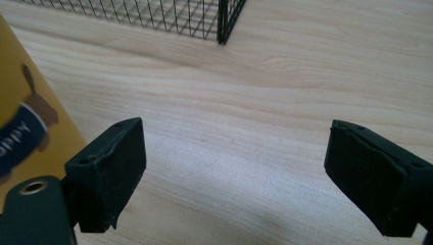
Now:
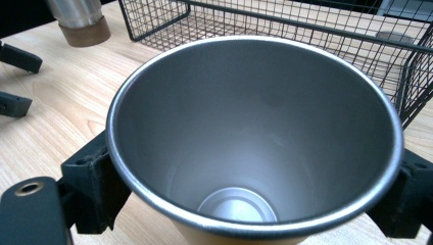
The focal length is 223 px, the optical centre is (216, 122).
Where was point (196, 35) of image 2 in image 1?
out of view
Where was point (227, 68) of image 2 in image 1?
out of view
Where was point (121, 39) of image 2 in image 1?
out of view
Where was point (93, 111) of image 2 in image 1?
out of view
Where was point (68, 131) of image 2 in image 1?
out of view
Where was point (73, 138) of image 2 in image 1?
out of view
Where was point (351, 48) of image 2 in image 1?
out of view
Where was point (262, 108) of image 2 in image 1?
out of view
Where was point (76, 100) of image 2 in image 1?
out of view
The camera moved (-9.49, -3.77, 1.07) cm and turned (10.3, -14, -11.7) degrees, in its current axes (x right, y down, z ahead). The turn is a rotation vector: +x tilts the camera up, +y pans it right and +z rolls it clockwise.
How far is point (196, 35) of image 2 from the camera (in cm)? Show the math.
Match in image 1: out of view, so can't triangulate
Depth ≈ 36.5 cm
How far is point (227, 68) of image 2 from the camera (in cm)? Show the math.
Match in image 1: out of view, so can't triangulate
Depth ≈ 9.3 cm
